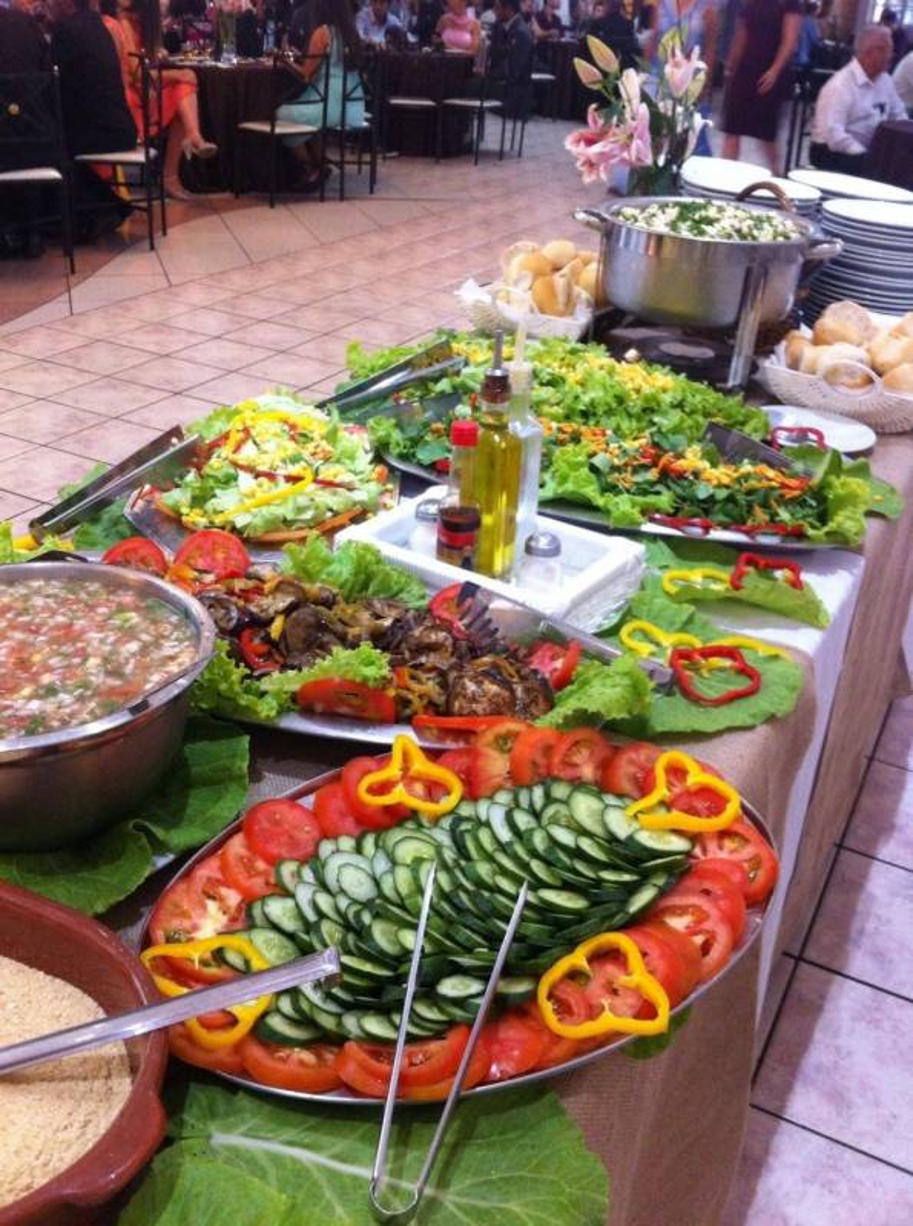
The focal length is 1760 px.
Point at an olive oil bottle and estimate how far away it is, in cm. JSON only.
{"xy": [497, 473], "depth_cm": 192.7}
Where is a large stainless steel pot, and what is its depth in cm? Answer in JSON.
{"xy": [700, 270], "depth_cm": 259.3}
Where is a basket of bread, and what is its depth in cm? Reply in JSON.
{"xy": [537, 290], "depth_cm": 295.8}
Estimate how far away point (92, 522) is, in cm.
211.8
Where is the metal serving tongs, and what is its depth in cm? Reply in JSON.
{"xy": [566, 629], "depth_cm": 184.9}
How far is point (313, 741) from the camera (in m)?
1.78
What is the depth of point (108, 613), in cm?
165.1
